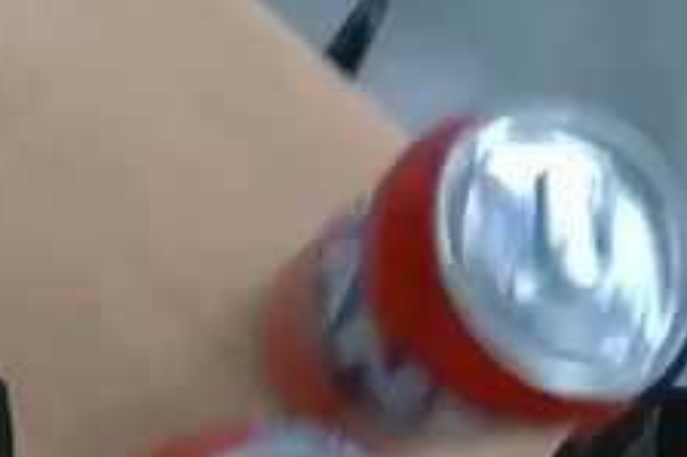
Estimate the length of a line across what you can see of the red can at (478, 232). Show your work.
True size ≈ 5.6 cm
Endpoints: (476, 118), (482, 419)
Apparent size = √((482 − 476)² + (419 − 118)²) = 301 px
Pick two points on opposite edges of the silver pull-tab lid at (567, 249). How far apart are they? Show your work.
True size ≈ 5.5 cm
Endpoints: (567, 108), (567, 394)
Apparent size = 394 − 108 = 286 px
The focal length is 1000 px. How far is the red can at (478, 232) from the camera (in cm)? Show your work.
Distance = focal length × true size / apparent size = 1000 × 5.6 / 301 = 18.6 cm
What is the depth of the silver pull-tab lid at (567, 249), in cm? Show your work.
Distance = focal length × true size / apparent size = 1000 × 5.5 / 286 = 19.2 cm
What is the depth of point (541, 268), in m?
0.179
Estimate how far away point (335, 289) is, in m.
0.213
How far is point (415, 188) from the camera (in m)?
0.185
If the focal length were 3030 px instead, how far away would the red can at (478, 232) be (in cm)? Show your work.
Distance = focal length × true size / apparent size = 3030 × 5.6 / 301 = 56.4 cm
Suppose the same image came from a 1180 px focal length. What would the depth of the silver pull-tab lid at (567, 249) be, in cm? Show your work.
Distance = focal length × true size / apparent size = 1180 × 5.5 / 286 = 22.7 cm
